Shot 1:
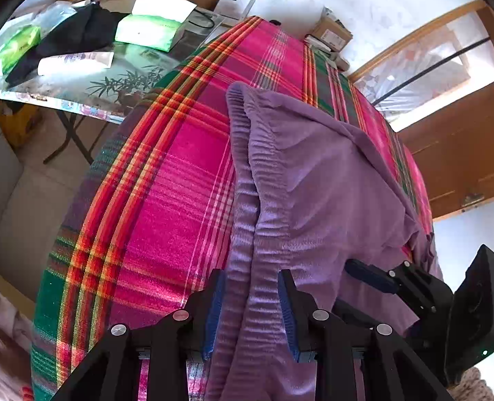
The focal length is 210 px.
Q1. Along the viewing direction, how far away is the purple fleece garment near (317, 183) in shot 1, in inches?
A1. Approximately 6.9 inches.

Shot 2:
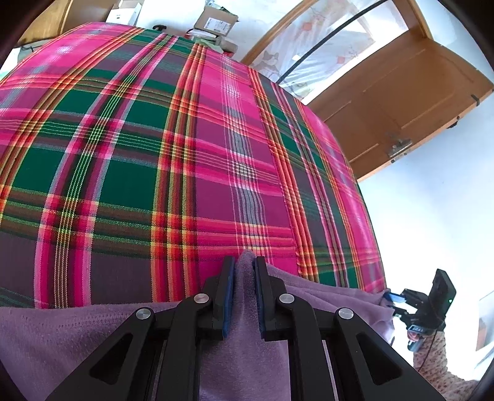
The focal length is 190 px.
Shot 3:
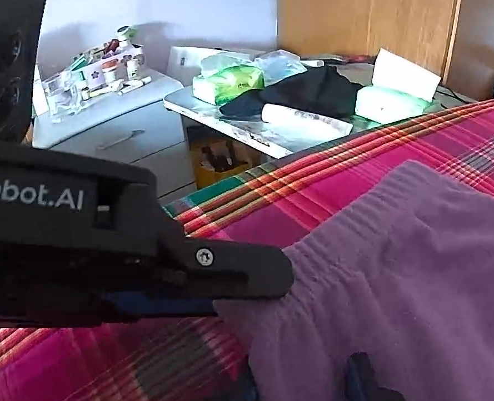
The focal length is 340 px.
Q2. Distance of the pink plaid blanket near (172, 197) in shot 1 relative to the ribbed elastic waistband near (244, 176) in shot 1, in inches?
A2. Approximately 2.1 inches.

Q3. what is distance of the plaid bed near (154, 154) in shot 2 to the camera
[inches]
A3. Approximately 5.0 inches.

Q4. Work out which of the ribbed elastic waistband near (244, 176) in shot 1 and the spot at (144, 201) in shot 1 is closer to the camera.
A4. The spot at (144, 201) in shot 1.

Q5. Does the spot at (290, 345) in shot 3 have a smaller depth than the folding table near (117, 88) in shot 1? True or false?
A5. True.

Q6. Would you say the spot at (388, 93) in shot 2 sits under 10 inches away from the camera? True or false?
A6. False.

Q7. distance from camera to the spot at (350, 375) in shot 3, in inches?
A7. Approximately 3.6 inches.

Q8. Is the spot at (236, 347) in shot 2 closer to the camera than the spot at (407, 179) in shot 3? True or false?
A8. True.

